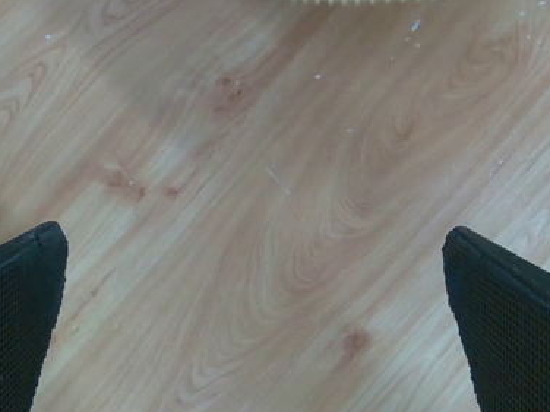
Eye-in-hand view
i need the depth for pixel (92, 380)
A) 1317 mm B) 704 mm C) 2467 mm D) 376 mm
-> D)
Let me know whether pixel (266, 341) is farther from the camera than 700 mm.
A) No B) Yes
-> A)
Camera-to-pixel (326, 306) range?
A) 191 mm B) 726 mm C) 372 mm
-> C)
